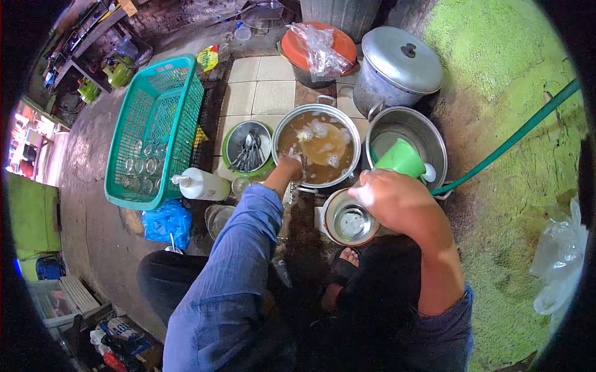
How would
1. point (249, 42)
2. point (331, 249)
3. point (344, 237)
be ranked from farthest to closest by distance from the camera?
point (249, 42)
point (331, 249)
point (344, 237)

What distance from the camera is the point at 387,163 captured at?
51.1 centimetres

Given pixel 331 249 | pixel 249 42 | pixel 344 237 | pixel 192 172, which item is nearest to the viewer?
pixel 192 172

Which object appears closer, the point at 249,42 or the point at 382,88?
the point at 382,88

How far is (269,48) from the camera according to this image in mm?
850

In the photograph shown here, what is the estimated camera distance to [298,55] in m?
0.611

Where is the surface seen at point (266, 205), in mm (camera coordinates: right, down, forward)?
(-73, 48, 382)

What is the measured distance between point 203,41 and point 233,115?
25.09 inches

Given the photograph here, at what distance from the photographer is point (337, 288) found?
52.3cm

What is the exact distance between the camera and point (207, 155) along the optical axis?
0.743 m

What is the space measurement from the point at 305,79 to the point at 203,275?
847mm

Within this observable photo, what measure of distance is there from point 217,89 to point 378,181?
90.5 cm

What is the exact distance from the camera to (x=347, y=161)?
0.641 metres

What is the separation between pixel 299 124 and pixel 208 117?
1.406 ft

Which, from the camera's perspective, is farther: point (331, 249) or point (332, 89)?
point (332, 89)

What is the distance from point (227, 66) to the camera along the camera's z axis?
2.738 feet

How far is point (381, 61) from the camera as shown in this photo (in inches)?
18.81

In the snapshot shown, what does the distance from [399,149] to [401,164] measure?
0.048 metres

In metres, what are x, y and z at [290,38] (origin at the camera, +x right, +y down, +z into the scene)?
(-0.045, -0.565, 0.601)

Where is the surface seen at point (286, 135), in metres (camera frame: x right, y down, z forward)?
(-0.056, -0.163, 0.658)

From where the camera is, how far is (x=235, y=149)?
0.731m

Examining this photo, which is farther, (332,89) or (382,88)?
(332,89)

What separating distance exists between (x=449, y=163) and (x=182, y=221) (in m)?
1.057
